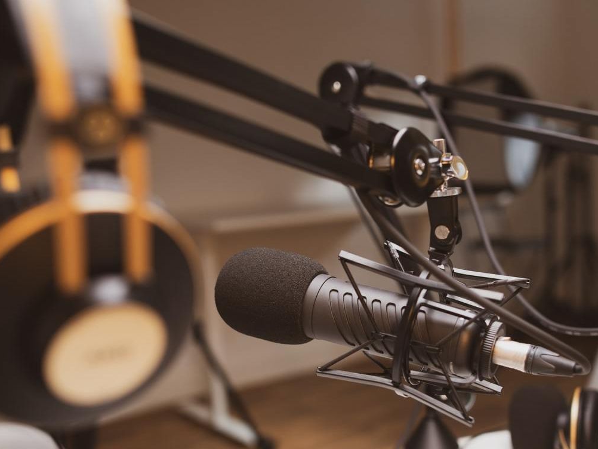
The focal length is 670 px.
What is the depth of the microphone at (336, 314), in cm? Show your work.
Edges: (216, 281), (581, 373)
Real size across the line of sight ≈ 27.9 cm
Apparent size = √((581 - 216)² + (373 - 281)²) = 376 px
Depth = focal length × real size / apparent size = 670 × 27.9 / 376 = 49.7 cm
